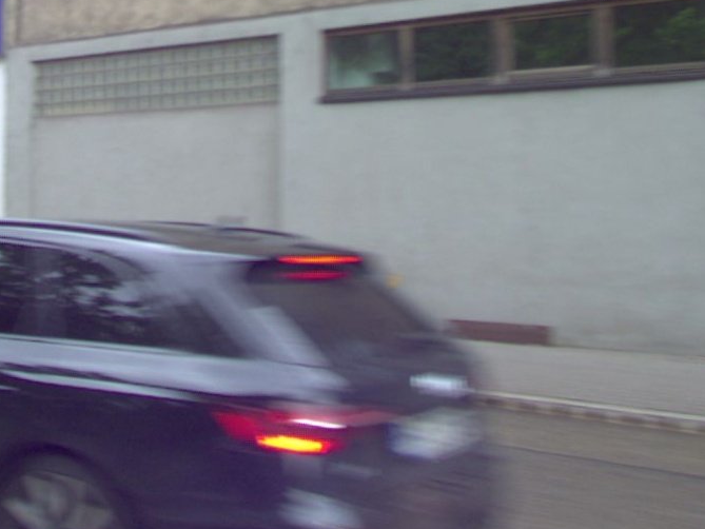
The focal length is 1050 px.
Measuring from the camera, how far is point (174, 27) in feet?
44.2

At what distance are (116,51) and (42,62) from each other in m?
1.46

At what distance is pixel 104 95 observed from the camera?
46.7 feet

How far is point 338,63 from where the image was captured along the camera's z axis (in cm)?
1290

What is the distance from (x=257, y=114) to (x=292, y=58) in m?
0.82

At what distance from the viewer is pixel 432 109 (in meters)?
12.0

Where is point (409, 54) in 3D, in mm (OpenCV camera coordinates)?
(658, -2492, 13142)

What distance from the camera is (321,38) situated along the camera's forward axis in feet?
41.2

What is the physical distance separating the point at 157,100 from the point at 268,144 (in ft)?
6.01

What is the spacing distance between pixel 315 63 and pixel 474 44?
3882 mm

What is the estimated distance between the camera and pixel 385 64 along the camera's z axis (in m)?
12.8

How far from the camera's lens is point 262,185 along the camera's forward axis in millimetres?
13060

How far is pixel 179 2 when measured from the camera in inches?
529

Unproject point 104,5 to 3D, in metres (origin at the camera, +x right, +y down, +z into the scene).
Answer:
(-3.36, -3.46, 13.98)

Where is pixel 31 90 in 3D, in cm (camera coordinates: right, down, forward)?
(-464, -245, 1467)

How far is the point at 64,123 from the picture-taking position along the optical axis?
47.4ft

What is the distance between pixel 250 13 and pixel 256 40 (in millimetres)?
359

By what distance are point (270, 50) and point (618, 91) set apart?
13.4ft
